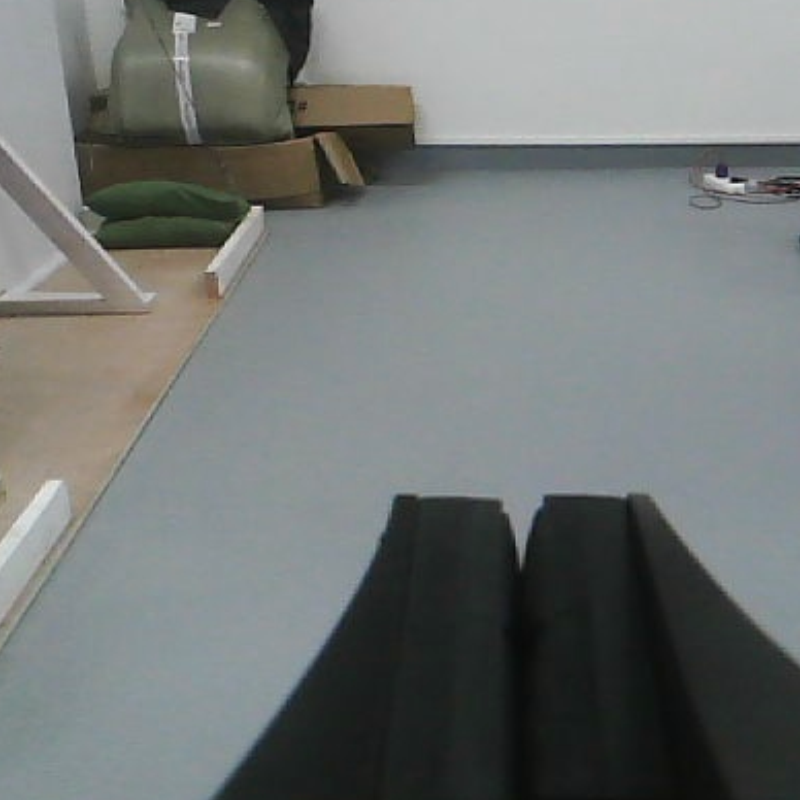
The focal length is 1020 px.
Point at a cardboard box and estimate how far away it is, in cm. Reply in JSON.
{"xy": [372, 116], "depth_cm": 375.3}
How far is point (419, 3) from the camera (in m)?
3.912
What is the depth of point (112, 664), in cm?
142.9
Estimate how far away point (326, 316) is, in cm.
265.8
